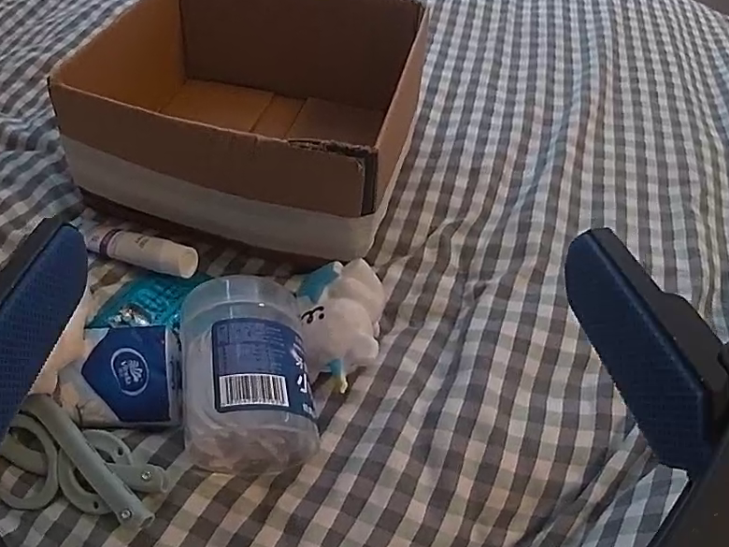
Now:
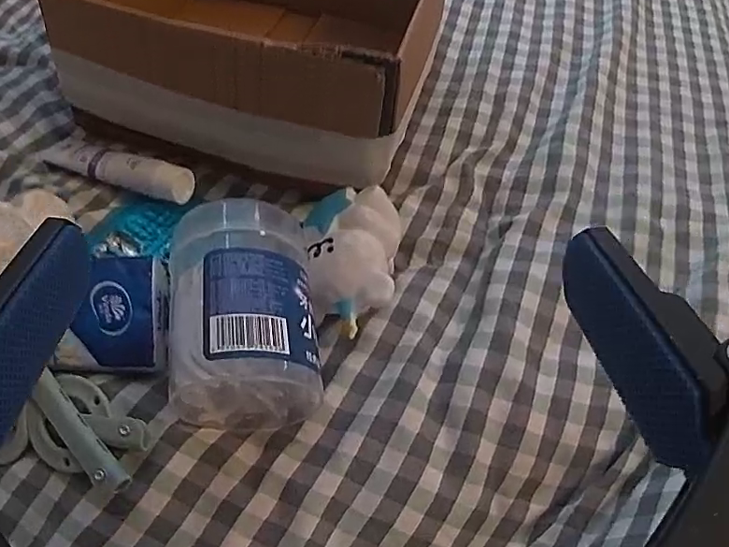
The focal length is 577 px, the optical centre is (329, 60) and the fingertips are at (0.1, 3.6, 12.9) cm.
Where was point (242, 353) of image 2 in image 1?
[248, 407]
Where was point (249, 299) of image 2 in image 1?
[252, 361]
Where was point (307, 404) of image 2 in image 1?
[305, 450]
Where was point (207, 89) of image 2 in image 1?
[207, 177]
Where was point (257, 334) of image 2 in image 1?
[260, 390]
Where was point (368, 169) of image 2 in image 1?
[353, 245]
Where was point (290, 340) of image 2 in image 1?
[288, 395]
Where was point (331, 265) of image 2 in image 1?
[322, 330]
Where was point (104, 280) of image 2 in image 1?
[121, 348]
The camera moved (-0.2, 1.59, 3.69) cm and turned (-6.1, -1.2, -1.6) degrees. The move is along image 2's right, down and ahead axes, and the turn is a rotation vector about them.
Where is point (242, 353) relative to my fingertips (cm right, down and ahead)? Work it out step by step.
Match in image 1: (248, 407)
Lens distortion: too large to triangulate
Depth ~ 18.1 cm
Right of the camera ~ -3.0 cm
Down from the camera ~ 10.2 cm
From the fingertips = (right, down, depth) - fingertips = (-3.0, 10.2, 18.1) - (0.1, 3.6, 12.9) = (-3.1, 6.6, 5.2) cm
Between the fingers? no
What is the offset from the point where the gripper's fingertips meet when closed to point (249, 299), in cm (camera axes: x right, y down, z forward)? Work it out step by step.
Match in image 1: (252, 361)
Lens distortion: too large to triangulate
Depth ~ 20.0 cm
Right of the camera ~ -3.0 cm
Down from the camera ~ 8.9 cm
From the fingertips = (right, down, depth) - fingertips = (-3.0, 8.9, 20.0) - (0.1, 3.6, 12.9) = (-3.1, 5.3, 7.1) cm
Between the fingers? no
